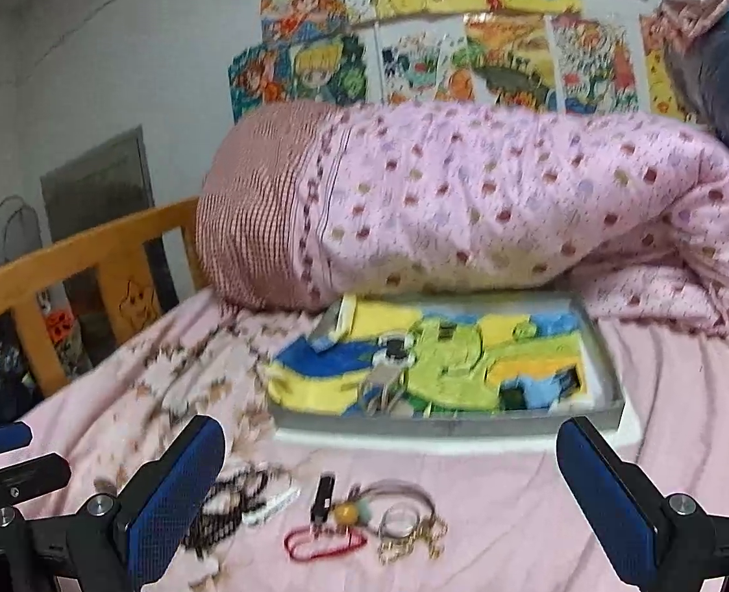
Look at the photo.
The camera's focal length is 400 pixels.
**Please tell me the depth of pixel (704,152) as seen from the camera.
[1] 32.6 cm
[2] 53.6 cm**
[1]

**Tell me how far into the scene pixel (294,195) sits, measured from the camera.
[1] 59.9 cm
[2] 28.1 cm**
[1]

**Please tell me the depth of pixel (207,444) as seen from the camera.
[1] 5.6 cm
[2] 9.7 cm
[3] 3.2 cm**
[2]

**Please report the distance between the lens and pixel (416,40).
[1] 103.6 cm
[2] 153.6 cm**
[1]

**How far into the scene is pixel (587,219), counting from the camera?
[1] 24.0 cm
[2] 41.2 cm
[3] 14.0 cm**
[2]

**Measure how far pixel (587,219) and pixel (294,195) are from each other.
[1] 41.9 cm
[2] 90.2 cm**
[1]

